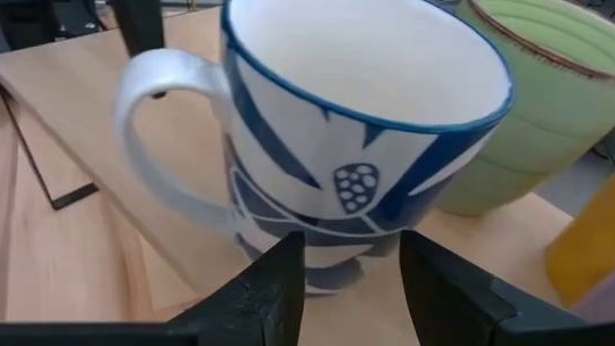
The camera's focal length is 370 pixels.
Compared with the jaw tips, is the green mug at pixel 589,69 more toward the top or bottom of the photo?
top
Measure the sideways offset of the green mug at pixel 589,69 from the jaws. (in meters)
right: 0.086
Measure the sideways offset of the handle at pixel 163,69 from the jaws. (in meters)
left: 0.051
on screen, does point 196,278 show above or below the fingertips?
below
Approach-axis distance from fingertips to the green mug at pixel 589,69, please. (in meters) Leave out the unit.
0.042
